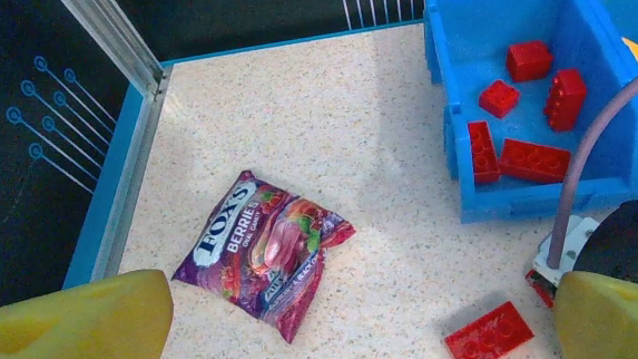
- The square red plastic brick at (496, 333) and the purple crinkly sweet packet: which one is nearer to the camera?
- The closer one is the square red plastic brick.
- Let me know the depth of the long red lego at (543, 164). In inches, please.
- Roughly 16.8 inches.
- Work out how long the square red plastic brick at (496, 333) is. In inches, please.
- Maybe 2.5 inches.
